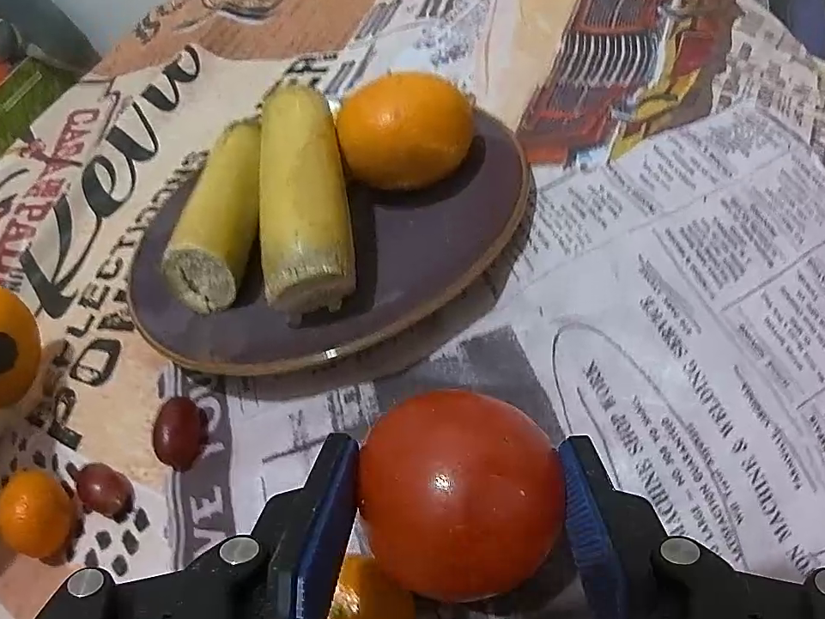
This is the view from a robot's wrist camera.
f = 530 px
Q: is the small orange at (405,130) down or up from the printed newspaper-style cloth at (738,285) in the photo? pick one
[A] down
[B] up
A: [B] up
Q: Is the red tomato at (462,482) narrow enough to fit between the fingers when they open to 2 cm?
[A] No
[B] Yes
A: [A] No
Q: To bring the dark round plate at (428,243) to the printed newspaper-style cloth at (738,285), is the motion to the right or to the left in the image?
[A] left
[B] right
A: [B] right
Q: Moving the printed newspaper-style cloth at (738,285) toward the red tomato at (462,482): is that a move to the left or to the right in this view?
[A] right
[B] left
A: [B] left
